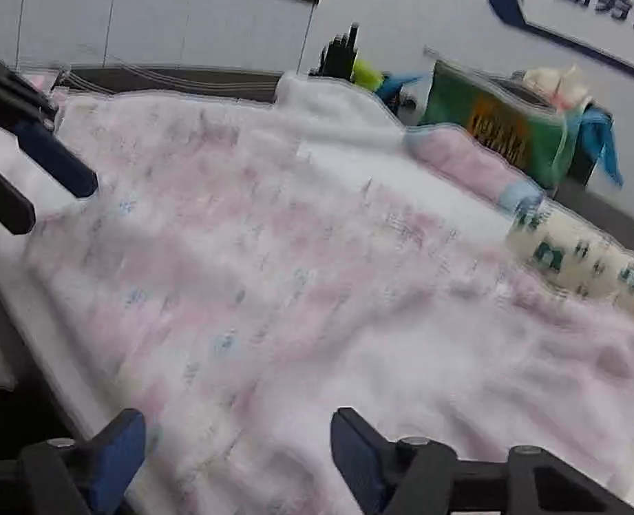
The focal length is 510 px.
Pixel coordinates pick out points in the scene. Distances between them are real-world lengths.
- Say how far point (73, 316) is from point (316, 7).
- roughly 282.6 centimetres
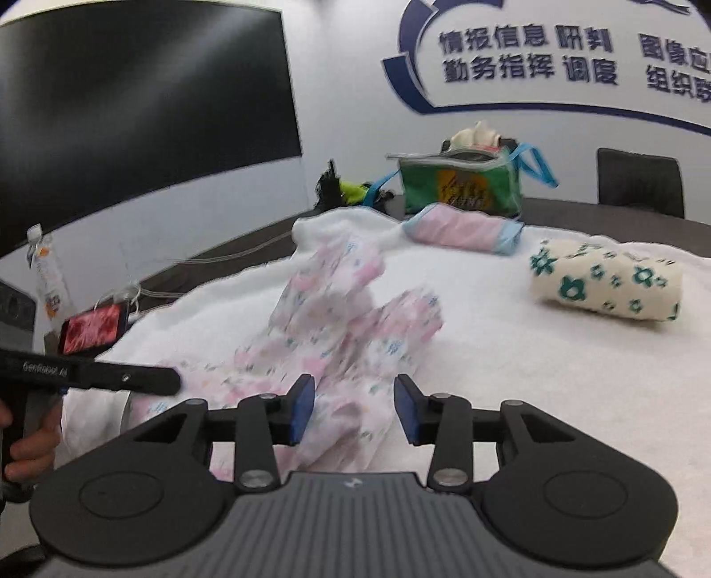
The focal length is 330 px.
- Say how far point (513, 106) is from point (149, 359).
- roughly 265.8 centimetres
